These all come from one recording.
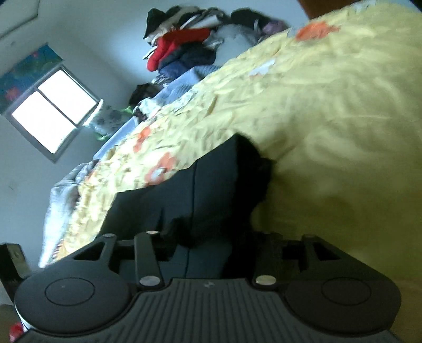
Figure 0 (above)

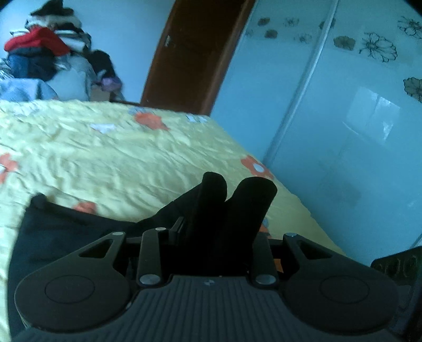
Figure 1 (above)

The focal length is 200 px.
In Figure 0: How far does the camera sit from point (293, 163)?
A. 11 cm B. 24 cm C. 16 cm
C.
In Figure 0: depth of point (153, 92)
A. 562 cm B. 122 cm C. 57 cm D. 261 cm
D.
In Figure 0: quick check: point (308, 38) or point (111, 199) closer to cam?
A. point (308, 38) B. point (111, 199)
A.
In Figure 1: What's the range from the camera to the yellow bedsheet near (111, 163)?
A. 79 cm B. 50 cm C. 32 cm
C.
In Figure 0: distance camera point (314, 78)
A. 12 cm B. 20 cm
B.
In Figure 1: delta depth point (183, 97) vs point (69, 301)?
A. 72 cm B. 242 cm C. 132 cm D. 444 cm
B.
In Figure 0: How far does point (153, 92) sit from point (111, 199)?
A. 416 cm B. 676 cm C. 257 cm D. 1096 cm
C.
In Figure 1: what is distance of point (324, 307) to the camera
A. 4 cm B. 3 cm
A.
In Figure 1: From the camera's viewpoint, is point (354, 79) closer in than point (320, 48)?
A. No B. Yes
B.
